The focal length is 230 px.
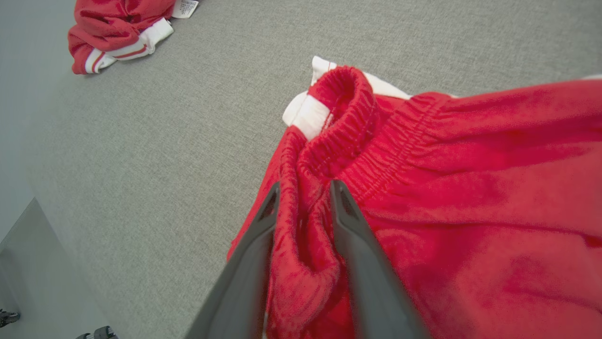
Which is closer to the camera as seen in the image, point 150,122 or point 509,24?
point 509,24

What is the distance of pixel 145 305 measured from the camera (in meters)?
0.165

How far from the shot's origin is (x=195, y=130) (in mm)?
195

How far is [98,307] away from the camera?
186 millimetres

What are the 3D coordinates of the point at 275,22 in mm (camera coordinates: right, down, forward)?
(-25, -140, 219)

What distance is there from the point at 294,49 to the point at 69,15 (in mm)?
810

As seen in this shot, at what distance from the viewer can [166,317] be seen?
0.156m

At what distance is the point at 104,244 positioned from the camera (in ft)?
0.645

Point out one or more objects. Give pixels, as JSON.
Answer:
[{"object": "ribbed waistband", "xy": [347, 122]}]

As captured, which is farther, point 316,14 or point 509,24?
point 316,14

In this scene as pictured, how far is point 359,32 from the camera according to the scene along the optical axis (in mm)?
185

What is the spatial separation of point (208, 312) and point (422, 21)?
221mm

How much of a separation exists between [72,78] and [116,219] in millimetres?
278

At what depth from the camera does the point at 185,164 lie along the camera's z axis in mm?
185

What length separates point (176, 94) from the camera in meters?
0.219

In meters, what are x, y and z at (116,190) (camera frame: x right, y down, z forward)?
(-0.168, 0.020, 0.206)

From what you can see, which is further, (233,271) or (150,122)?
(150,122)

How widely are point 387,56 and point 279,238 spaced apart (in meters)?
0.156
